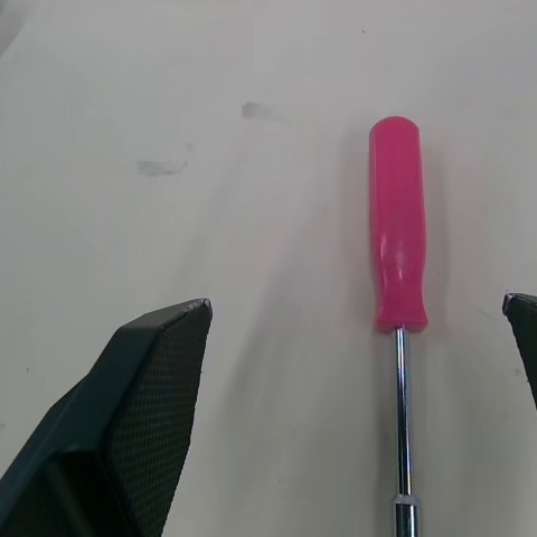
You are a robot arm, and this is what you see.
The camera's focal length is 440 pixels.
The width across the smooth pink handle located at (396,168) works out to 1.9 centimeters.
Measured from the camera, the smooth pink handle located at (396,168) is 16.1 centimeters away.
